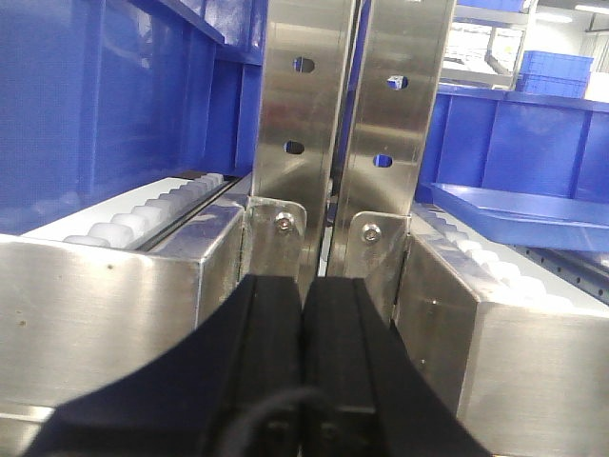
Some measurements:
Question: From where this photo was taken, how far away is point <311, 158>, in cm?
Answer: Roughly 28.7 cm from the viewpoint.

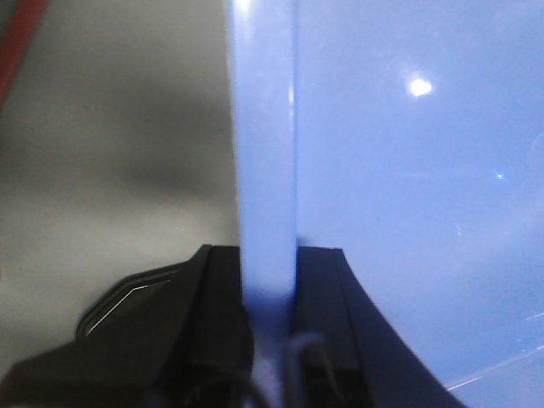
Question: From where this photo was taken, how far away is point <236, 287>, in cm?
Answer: Roughly 9.5 cm from the viewpoint.

